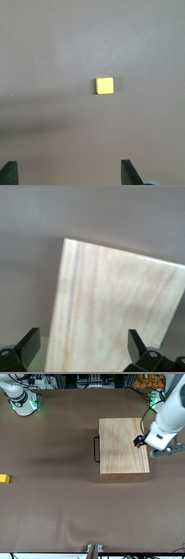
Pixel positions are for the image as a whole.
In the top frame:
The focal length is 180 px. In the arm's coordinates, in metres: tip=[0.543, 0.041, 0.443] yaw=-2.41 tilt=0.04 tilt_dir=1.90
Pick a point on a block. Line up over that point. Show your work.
Block: at (105, 85)
Going straight down, the gripper lands at: (78, 96)
Gap right in the image ≈ 0.085 m
Gap up in the image ≈ 0.039 m
Image right, in the arm's axes = (cos(yaw), sin(yaw)) = (cos(-2.41), sin(-2.41)) = (-0.744, -0.668)
Image up, in the arm's axes = (-sin(yaw), cos(yaw)) = (0.668, -0.744)
Move = gap right × image right + gap up × image up = 0.085 × (-0.744, -0.668) + 0.039 × (0.668, -0.744) = (-0.037, -0.086) m
Goal = tip + move = (0.543, 0.041) + (-0.037, -0.086) = (0.506, -0.045) m
Length of the move = √((-0.037)² + (-0.086)²) = 0.094 m
Already lined up (within 0.02 m)? 0.094 ≥ 0.02, so no
